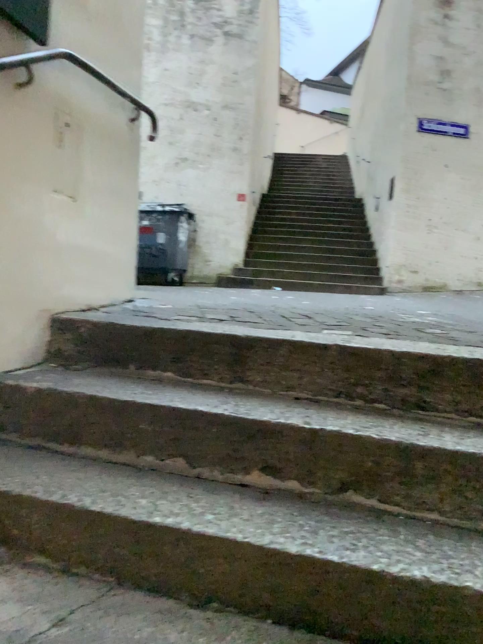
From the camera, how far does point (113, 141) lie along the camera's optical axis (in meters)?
2.37

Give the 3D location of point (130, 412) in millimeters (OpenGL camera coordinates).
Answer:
(-289, -257, -1409)

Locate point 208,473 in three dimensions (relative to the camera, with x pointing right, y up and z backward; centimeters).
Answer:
(-8, -40, -135)

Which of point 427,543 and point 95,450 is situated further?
point 95,450

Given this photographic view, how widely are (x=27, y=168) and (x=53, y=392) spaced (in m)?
0.75

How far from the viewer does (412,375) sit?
1483mm

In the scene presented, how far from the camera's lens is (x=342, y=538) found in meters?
1.09

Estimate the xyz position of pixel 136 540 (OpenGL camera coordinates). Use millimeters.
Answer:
(-217, -469, -1110)

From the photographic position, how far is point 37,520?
1.16 metres

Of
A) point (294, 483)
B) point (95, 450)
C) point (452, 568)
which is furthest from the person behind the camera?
point (95, 450)

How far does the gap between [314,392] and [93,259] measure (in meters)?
1.15

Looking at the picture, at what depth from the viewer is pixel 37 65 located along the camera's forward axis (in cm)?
180

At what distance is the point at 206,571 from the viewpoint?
108 cm

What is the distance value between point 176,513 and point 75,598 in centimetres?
25

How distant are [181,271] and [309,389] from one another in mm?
1380

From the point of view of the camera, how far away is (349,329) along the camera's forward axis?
1.86 m

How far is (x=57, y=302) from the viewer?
195 centimetres

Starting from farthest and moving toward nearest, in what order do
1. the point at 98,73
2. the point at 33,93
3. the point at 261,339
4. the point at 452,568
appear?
the point at 98,73 > the point at 33,93 > the point at 261,339 > the point at 452,568

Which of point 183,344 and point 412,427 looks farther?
point 183,344

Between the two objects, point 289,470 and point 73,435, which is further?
point 73,435

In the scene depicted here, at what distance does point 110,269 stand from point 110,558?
149 centimetres

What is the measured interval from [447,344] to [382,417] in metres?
0.45

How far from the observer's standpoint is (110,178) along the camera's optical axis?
236 centimetres
